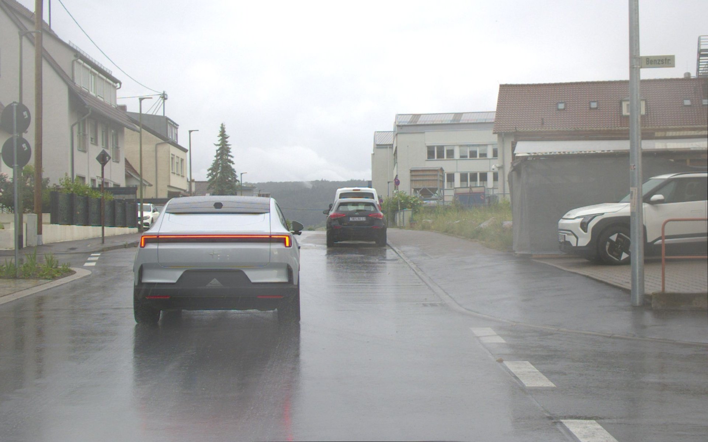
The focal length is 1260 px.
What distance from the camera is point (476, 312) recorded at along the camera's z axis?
16096 mm

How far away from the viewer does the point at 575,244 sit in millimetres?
22361

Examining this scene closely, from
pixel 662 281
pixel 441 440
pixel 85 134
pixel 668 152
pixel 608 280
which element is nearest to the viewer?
pixel 441 440

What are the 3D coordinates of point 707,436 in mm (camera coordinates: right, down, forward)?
(2286, 1406, 8117)

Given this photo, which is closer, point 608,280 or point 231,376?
point 231,376

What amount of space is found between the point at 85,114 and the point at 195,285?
48984 millimetres

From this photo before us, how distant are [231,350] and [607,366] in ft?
32.3

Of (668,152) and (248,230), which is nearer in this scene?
(248,230)

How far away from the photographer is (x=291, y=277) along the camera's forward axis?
14.3 meters

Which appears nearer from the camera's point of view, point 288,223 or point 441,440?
point 441,440

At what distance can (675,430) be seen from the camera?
840cm

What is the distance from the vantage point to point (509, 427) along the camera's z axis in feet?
27.4

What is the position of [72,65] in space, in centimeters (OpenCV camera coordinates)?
(-1371, -740, 6207)

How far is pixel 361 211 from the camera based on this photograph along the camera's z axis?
121 ft

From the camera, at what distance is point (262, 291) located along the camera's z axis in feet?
46.7

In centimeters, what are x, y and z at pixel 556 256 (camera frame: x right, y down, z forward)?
(404, 78, 2482)

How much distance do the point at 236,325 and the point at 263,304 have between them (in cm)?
39

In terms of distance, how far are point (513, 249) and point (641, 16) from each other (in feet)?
45.0

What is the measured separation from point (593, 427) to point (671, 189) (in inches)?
567

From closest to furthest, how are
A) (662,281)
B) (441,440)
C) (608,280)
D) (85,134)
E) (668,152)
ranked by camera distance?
(441,440)
(662,281)
(608,280)
(668,152)
(85,134)

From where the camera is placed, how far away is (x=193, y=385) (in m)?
14.0

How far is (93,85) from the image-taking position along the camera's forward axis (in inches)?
2386

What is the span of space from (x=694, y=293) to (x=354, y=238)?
25.5m
